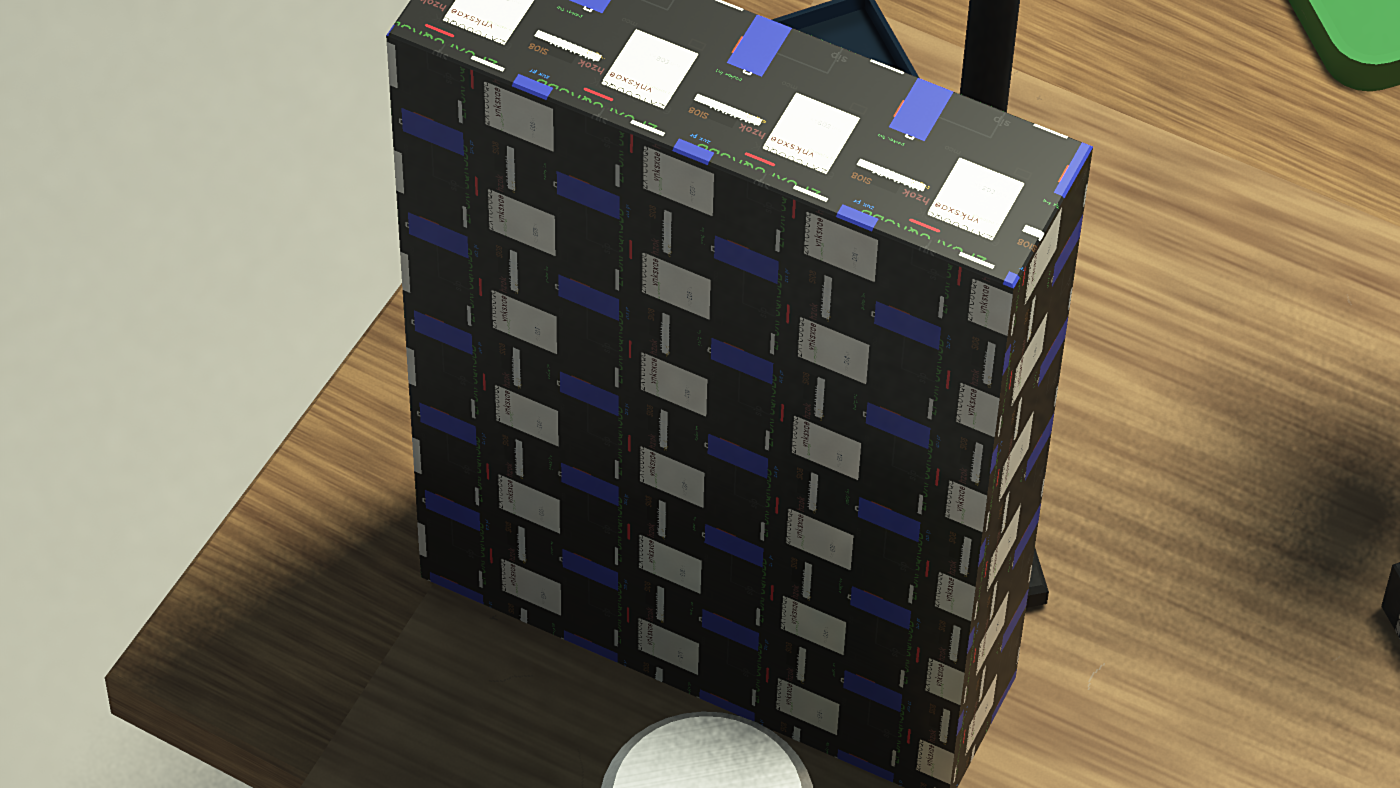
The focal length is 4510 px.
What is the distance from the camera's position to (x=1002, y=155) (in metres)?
1.288

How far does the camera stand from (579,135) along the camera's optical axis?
4.276 ft

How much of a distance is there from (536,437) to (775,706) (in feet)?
0.443

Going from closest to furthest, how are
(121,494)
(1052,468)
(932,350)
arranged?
(932,350), (1052,468), (121,494)

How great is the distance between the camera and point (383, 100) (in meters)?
2.660

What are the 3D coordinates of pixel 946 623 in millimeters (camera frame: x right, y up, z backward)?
(77, -72, -1417)

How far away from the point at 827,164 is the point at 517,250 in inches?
4.89

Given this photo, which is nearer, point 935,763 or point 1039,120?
point 935,763

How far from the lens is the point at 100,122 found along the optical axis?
2647mm

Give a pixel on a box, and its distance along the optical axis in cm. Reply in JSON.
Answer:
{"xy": [733, 358], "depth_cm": 135.7}

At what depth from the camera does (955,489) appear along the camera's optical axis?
53.37 inches

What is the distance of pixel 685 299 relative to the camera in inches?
52.91

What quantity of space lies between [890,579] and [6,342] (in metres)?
1.234

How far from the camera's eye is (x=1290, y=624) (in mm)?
1551

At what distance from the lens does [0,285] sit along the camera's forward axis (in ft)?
8.463

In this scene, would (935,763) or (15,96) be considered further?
(15,96)

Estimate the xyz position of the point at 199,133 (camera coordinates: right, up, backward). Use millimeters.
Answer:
(-293, 153, -2644)

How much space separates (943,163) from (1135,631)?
31.1cm
